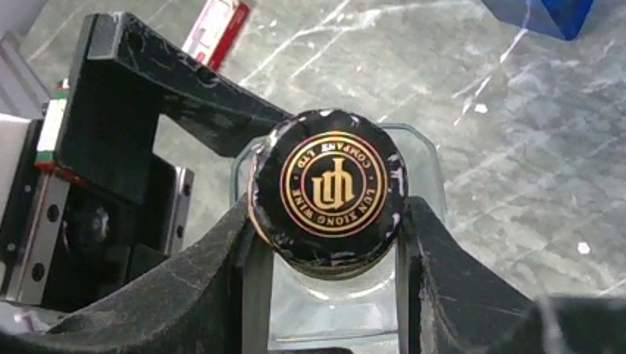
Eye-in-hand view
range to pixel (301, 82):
51.1 centimeters.
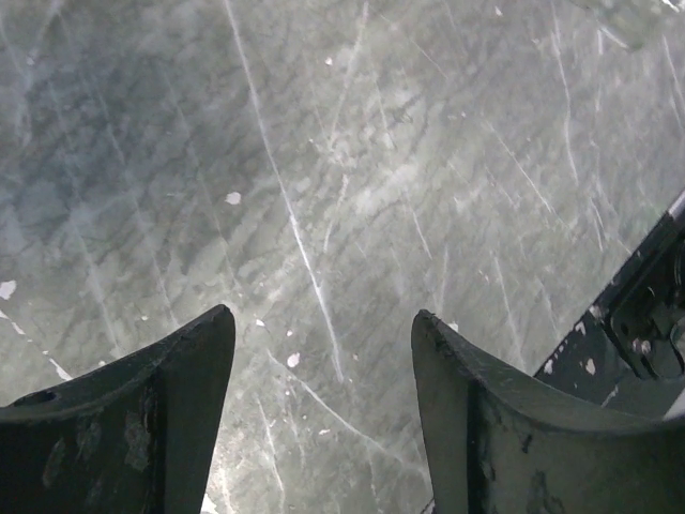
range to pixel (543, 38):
32.9 centimeters.
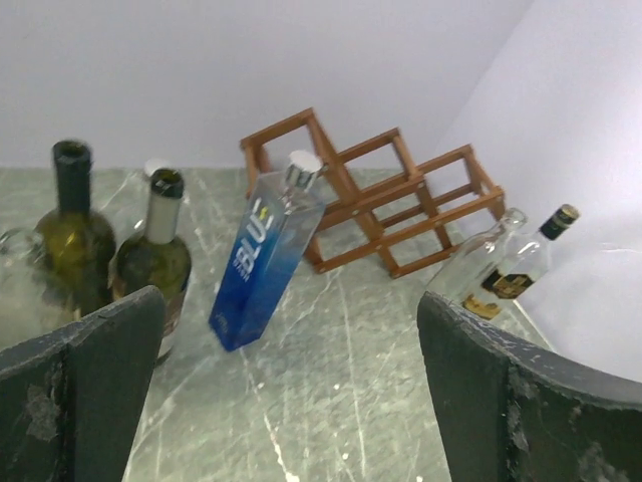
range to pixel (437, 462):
60.0 centimeters.
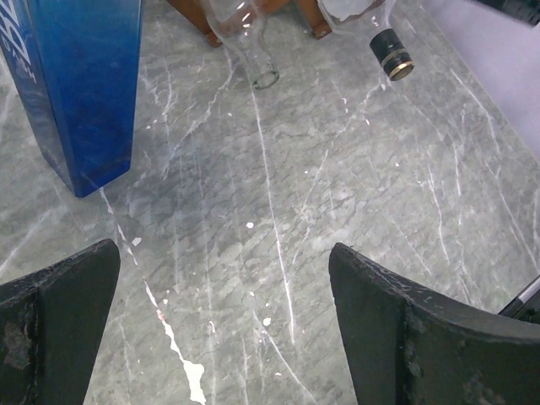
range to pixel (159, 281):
31.7 centimeters.
